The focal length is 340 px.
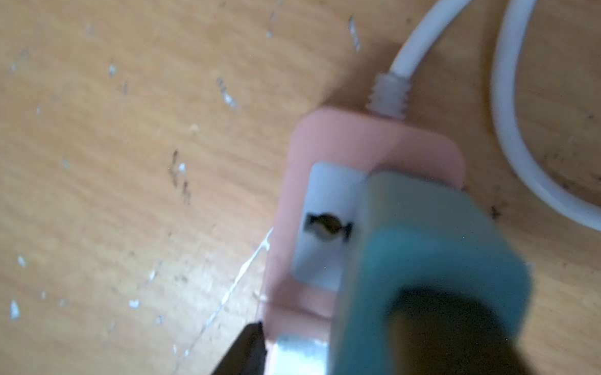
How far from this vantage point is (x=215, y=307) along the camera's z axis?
145 millimetres

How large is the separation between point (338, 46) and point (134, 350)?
0.140m

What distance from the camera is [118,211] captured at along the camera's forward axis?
0.470ft

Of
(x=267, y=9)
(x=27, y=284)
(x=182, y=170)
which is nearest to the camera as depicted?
(x=267, y=9)

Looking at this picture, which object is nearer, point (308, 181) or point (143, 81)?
point (308, 181)

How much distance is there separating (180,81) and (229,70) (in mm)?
19

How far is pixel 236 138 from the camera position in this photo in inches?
5.00

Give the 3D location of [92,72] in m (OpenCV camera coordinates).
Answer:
(-0.076, -0.041, 0.132)

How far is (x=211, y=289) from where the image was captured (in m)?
0.143

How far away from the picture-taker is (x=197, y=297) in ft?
0.476

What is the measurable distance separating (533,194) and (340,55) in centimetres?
7.9

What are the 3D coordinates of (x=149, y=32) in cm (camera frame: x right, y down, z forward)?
(-5.4, -5.2, 12.4)

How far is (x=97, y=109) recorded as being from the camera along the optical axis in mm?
135

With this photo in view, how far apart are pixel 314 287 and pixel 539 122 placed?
87 mm

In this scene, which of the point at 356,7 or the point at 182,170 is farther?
the point at 182,170

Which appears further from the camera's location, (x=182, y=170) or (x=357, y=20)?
(x=182, y=170)

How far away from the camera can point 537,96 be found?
4.00 inches

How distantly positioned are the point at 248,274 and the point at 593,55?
0.138m

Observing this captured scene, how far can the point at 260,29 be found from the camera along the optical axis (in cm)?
11.6

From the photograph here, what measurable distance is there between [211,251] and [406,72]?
95 mm

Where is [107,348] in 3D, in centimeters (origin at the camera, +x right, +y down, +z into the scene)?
(-7.8, 6.0, 15.9)

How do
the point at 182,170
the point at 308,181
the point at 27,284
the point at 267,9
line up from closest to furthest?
the point at 308,181, the point at 267,9, the point at 182,170, the point at 27,284

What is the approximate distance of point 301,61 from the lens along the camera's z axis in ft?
0.380
